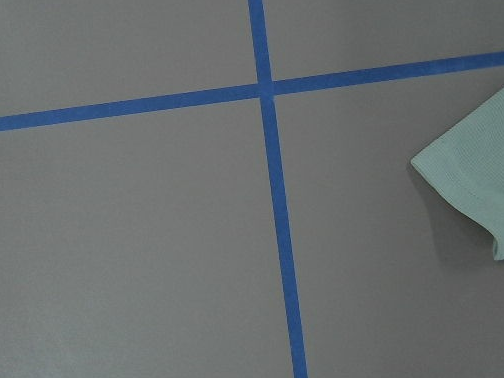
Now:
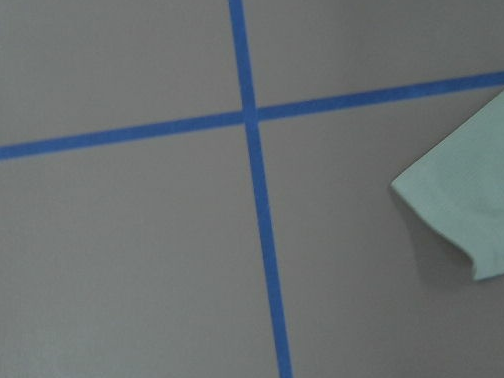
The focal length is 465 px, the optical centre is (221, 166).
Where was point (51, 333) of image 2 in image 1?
[72, 245]
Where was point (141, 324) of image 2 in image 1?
[170, 241]
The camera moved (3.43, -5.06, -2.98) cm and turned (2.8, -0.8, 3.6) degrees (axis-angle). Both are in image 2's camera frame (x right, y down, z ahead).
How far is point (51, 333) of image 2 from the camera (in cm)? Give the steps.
Match in image 1: (72, 245)
Lens distortion: small
Without the rotation = (72, 245) rotated by (-2.8, 0.8, -3.6) degrees = (84, 277)
Shift in y = 277 - 333 = -56 px
Pixels from centre = 277 - 166 = 111 px
Depth = (focal length · move down - pixels from centre · move ahead) / shift = (465 · (-5.06) - 111 · (-2.98)) / (-56) = (-2352.9 - (-330.78)) / (-56) = -2022.12 / (-56) = 36.1 cm
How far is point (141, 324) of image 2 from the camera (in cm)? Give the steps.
Match in image 1: (170, 241)
Lens distortion: small
Without the rotation = (170, 241) rotated by (-2.8, 0.8, -3.6) degrees = (182, 267)
Shift in y = 267 - 324 = -57 px
Pixels from centre = 267 - 166 = 101 px
Depth = (focal length · move down - pixels from centre · move ahead) / shift = (465 · (-5.06) - 101 · (-2.98)) / (-57) = (-2352.9 - (-300.98)) / (-57) = -2051.92 / (-57) = 36.0 cm
